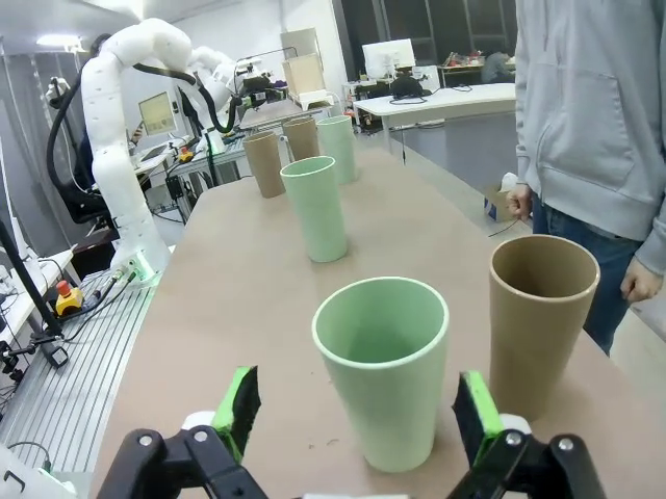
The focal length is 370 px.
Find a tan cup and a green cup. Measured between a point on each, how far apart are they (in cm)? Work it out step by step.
Tan cup: pixel (544, 276), depth ≈ 28.3 cm
Green cup: pixel (308, 179), depth ≈ 53.6 cm
Offset across the image ≈ 25.5 cm
Depth offset = 53.6 − 28.3 = 25.3 cm
Distance = √(offset across the image² + depth offset²) = √(25.5² + 25.3²) = 35.9 cm
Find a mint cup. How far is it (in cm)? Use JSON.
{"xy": [380, 327], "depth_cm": 28.7}
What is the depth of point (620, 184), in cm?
48.1
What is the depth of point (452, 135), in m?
4.495
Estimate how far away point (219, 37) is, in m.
5.045
